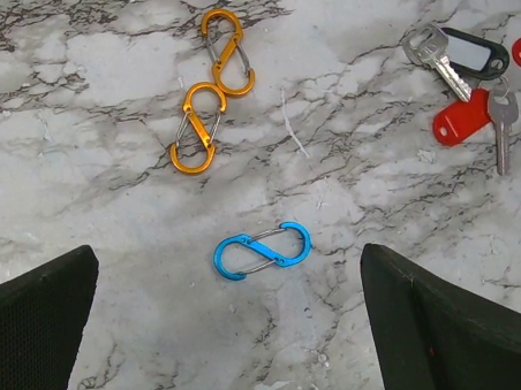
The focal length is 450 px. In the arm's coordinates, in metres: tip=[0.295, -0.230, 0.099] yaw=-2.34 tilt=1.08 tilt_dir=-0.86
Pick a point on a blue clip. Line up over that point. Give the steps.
Blue clip: at (244, 239)
Where the gripper would land: (207, 267)
Offset right in the picture ≈ 0.019 m
Offset up in the picture ≈ 0.014 m
Picture right, in the arm's axes = (cos(yaw), sin(yaw)) = (cos(-2.34), sin(-2.34)) = (-0.696, -0.718)
Picture up, in the arm's axes = (-sin(yaw), cos(yaw)) = (0.718, -0.696)
Move = offset right · picture right + offset up · picture up = 0.019 · (-0.696, -0.718) + 0.014 · (0.718, -0.696) = (-0.003, -0.023) m
Target = tip + move = (0.295, -0.230) + (-0.003, -0.023) = (0.292, -0.253) m
Distance to move = √((-0.003)² + (-0.023)²) = 0.023 m
Lined up already (within 0.02 m)? 0.023 ≥ 0.02, so no
